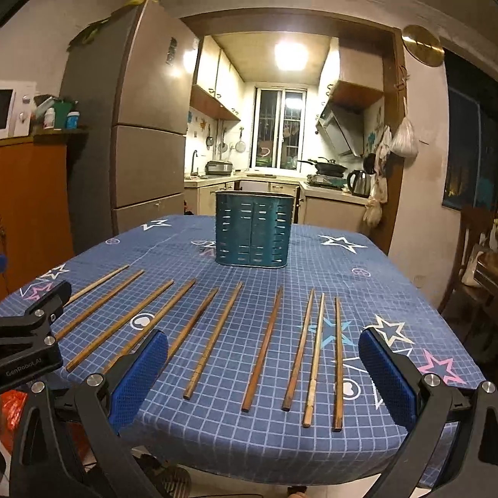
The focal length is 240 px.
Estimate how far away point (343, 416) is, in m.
0.166
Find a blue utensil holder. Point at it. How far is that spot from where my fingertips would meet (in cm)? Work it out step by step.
Where the fingertips would meet: pixel (263, 325), depth ≈ 12.9 cm
Blue utensil holder: pixel (253, 222), depth ≈ 43.5 cm
Ahead = object depth − fingertip depth = 43.5 − 12.9 = 30.6 cm
Right of the fingertips ≈ -1.6 cm
Down from the fingertips ≈ -10.8 cm
Straight-line distance = √(ahead² + right² + down²) = √(30.6² + (-1.6)² + (-10.8)²) = 32.5 cm
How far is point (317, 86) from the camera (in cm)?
274.5
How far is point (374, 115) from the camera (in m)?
1.571
